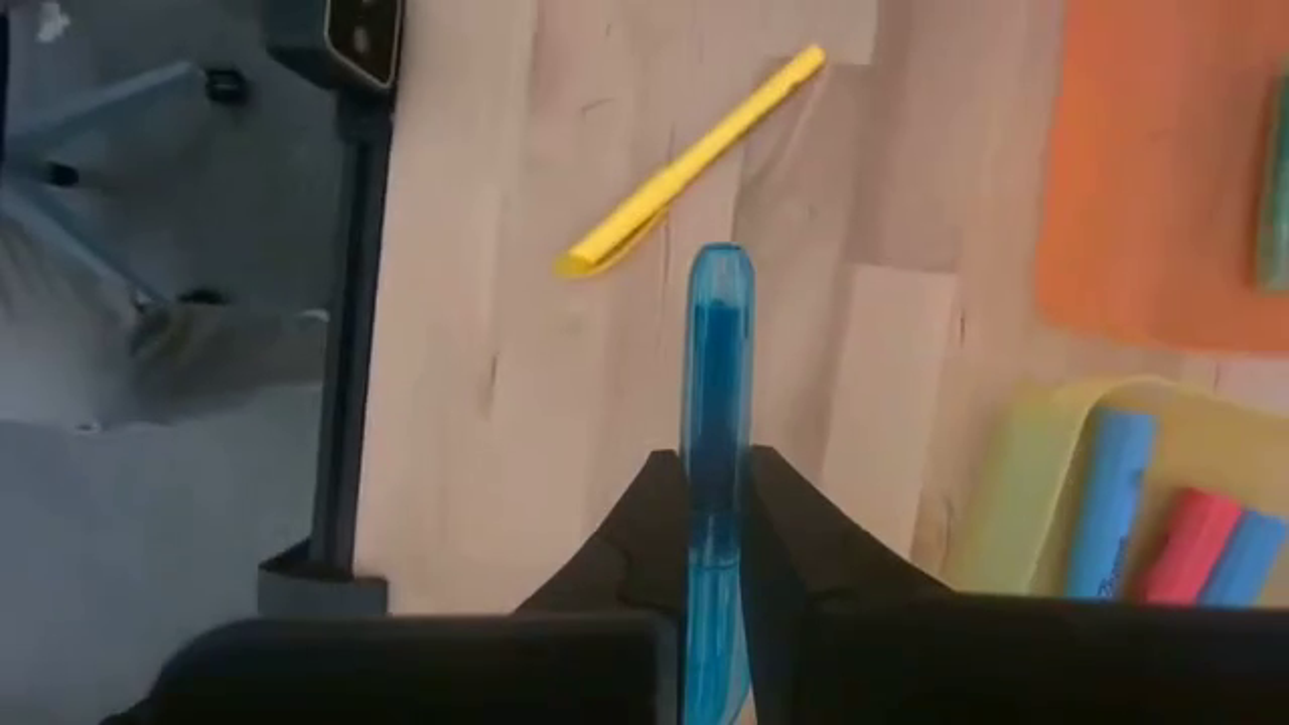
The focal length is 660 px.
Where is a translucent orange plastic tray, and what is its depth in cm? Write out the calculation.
Pixel: (1175, 63)
Opposite edges: (1048, 176), (1261, 176)
Span in pixels = 1261 - 1048 = 213 px
Actual span ~ 7.9 cm
Distance from the camera = focal length * actual span / span in pixels = 660 * 7.9 / 213 = 24.5 cm
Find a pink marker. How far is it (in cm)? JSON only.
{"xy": [1205, 514], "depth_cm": 24.9}
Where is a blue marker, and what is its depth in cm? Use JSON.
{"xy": [1124, 429], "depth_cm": 25.3}
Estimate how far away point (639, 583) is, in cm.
6.3
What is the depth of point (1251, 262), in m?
0.253
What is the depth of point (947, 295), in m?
0.265
